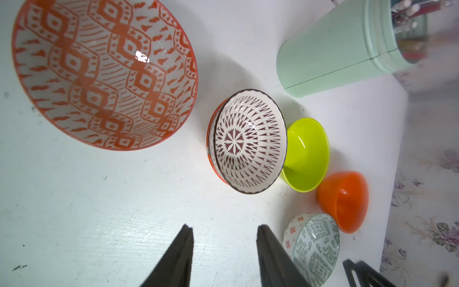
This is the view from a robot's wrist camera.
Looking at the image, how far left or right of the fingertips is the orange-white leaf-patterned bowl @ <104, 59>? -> Left by 11.5 centimeters.
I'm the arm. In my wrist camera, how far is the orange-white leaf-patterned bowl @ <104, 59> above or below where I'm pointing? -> Up by 8.4 centimeters.
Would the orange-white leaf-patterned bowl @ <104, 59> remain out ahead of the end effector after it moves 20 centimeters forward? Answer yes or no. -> No.
